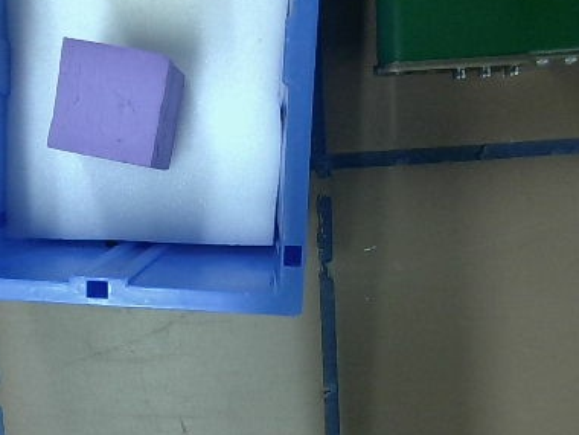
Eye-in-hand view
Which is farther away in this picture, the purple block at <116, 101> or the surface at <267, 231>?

surface at <267, 231>

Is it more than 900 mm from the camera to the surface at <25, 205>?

Nope

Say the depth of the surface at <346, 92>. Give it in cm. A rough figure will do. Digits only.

47

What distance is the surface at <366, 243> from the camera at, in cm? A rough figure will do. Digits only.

48

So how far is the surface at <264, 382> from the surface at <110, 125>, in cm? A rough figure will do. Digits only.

21

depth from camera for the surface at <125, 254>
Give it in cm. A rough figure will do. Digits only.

42

